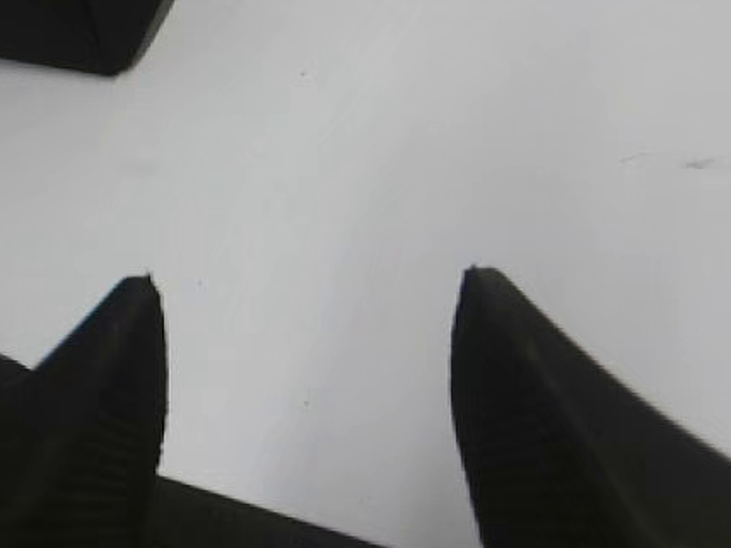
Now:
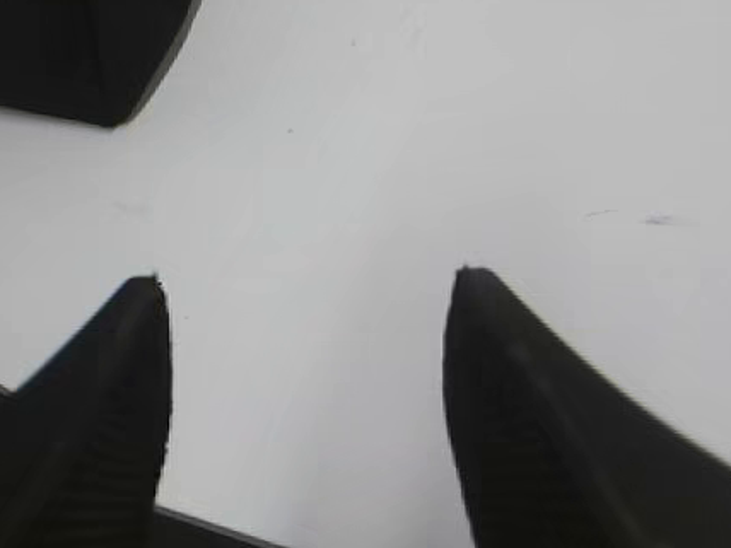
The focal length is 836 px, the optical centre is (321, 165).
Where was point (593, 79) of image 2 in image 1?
[631, 5]
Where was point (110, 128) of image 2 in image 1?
[109, 77]
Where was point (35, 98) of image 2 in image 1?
[27, 47]
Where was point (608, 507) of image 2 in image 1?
on the gripper
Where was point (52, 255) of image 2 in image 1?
[54, 218]
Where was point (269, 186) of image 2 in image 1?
[278, 138]
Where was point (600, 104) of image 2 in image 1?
[637, 35]
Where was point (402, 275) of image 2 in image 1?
[420, 233]
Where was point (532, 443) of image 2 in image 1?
on the gripper
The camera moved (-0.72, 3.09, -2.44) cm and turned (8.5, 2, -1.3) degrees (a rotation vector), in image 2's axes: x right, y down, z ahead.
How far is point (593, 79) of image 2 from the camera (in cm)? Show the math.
Same point in image 1: (631, 5)
Lens distortion: small
Corrected for the turn = (631, 5) rotated by (-8.5, -2, 1.3) degrees = (595, 139)
Parallax in y = 139 − 79 = 60 px
Pixels from centre = 139 − 165 = -26 px
Depth = (focal length × move down − pixels from centre × move ahead) / parallax = (836 × 3.09 − (-26) × (-2.44)) / 60 = (2583.24 − 63.44) / 60 = 2519.8 / 60 = 42.0 cm
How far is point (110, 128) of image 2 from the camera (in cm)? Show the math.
Same point in image 1: (109, 77)
Lens distortion: small
Corrected for the turn = (109, 77) rotated by (-8.5, -2, 1.3) degrees = (79, 196)
Parallax in y = 196 − 128 = 68 px
Pixels from centre = 196 − 165 = 31 px
Depth = (focal length × move down − pixels from centre × move ahead) / parallax = (836 × 3.09 − 31 × (-2.44)) / 68 = (2583.24 − (-75.64)) / 68 = 2658.88 / 68 = 39.1 cm
